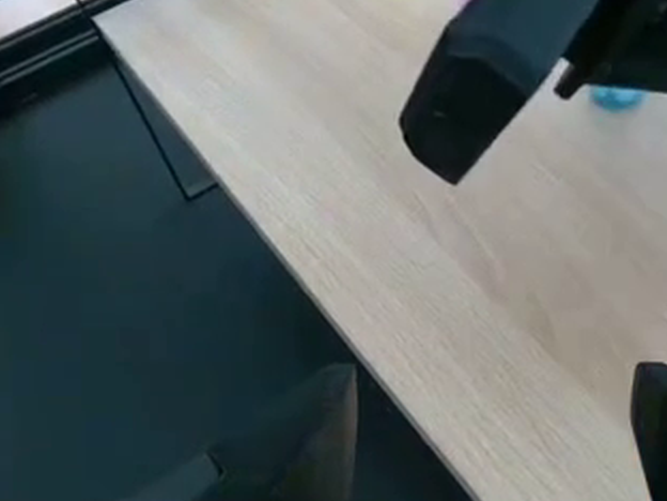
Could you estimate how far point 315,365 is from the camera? 404 mm
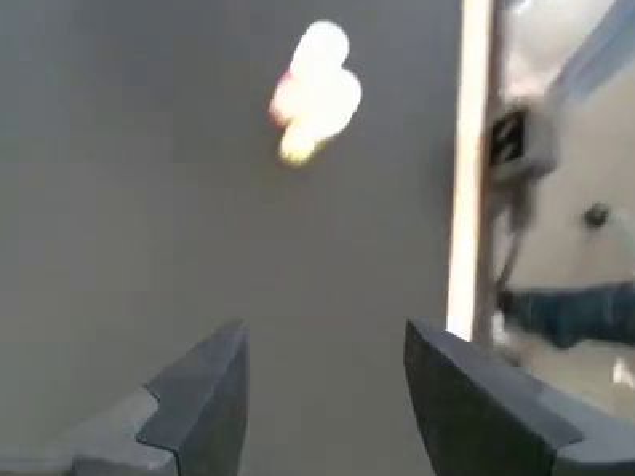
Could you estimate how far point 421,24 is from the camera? 408 mm
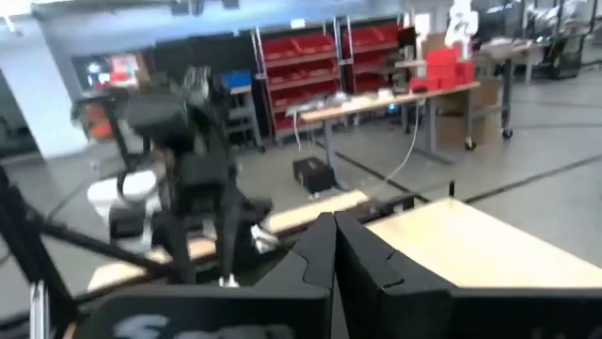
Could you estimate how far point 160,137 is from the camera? 345 mm
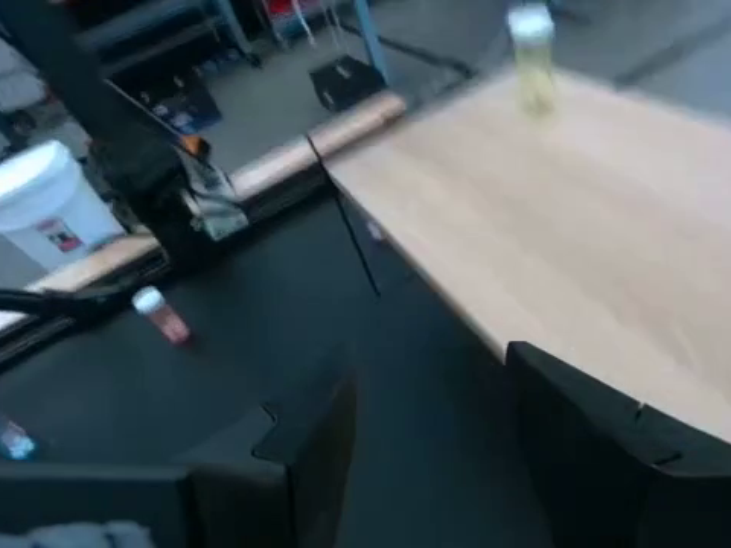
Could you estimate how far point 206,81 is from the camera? 4038 mm
